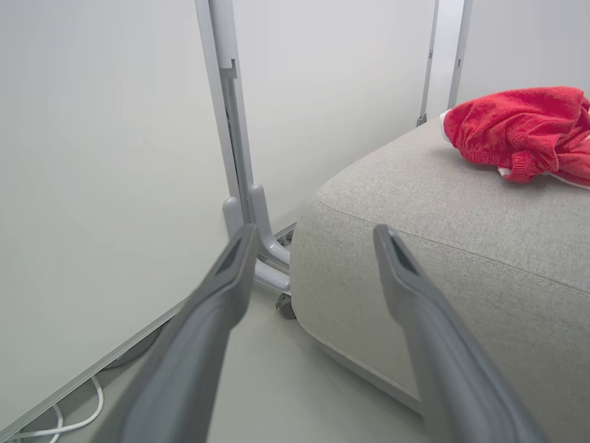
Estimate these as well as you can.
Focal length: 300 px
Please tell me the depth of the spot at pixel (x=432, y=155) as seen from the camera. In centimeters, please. Approximately 44.2 centimeters.
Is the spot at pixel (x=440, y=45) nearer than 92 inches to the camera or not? yes
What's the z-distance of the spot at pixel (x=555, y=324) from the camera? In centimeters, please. Somewhere near 23.7 centimeters.
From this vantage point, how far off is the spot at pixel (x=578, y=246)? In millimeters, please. The spot at pixel (x=578, y=246) sits about 249 millimeters away.
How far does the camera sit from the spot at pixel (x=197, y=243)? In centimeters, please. Somewhere near 62.8 centimeters.
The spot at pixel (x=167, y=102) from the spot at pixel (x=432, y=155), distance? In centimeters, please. Approximately 43.0 centimeters.
